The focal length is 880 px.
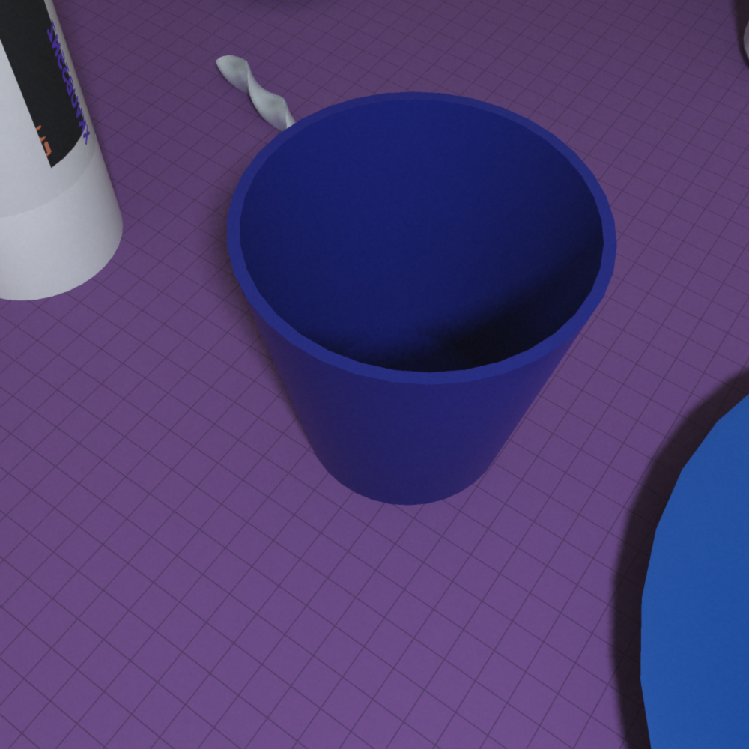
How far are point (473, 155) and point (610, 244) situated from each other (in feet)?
0.17

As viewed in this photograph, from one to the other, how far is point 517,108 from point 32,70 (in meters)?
0.19

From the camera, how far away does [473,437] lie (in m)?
0.22

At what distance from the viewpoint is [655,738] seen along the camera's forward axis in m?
0.21

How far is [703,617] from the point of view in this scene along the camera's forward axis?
0.23 m

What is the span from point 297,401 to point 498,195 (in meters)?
0.08

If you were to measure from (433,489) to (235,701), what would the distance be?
0.254 feet

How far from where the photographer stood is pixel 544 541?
0.26 m

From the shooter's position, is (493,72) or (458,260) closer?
(458,260)

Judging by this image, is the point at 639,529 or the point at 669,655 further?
the point at 639,529

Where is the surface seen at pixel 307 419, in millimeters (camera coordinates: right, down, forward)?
(-18, 12, 233)

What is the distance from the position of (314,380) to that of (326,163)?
0.07 meters

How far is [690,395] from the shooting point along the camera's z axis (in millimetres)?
285

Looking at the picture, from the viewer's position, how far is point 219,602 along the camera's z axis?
24.6cm

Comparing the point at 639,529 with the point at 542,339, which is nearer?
the point at 542,339

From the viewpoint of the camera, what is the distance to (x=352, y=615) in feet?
0.80

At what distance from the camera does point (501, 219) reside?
0.24 m

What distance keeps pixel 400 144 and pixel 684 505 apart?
125 mm

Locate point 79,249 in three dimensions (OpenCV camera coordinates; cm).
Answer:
(-9.9, -4.2, 29.5)

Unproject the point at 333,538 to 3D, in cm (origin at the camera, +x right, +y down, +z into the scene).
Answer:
(-1.2, 4.8, 25.6)

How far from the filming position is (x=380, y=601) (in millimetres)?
246

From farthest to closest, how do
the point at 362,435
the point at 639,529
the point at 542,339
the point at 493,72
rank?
the point at 493,72
the point at 639,529
the point at 542,339
the point at 362,435

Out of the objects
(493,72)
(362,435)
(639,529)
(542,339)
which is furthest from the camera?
(493,72)
